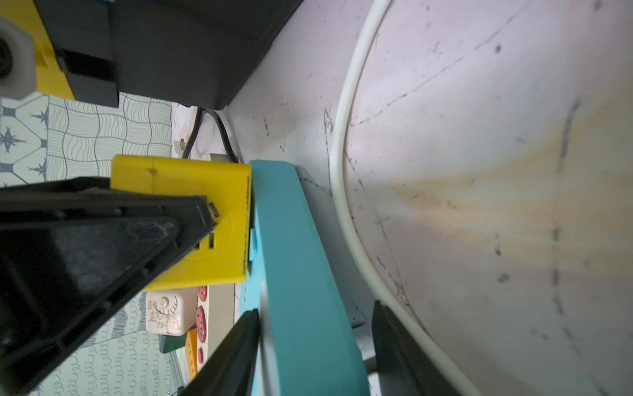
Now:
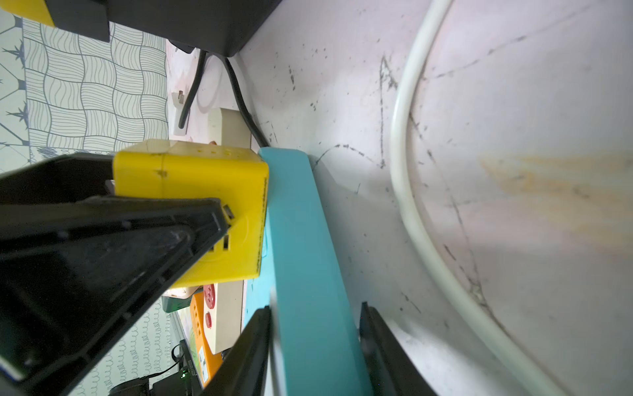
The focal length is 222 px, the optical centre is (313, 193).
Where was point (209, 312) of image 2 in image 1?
[202, 345]
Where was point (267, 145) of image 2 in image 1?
hidden
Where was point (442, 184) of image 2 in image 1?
[370, 205]
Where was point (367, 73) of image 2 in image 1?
[316, 121]
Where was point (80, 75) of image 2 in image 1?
[95, 131]
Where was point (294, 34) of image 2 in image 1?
[266, 92]
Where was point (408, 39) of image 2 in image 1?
[339, 95]
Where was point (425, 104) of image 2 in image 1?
[354, 144]
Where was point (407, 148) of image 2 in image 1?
[346, 179]
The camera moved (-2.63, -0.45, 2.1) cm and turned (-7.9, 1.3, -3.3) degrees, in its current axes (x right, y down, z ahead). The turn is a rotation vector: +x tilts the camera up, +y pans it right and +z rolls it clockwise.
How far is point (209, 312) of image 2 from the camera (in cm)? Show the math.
Match in image 1: (202, 345)
Lens distortion: small, but non-square pixels can throw off triangulation
Depth by eye ≈ 25.9 cm
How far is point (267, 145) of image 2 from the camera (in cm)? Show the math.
Match in image 1: hidden, so can't triangulate
Depth by eye ≈ 19.4 cm
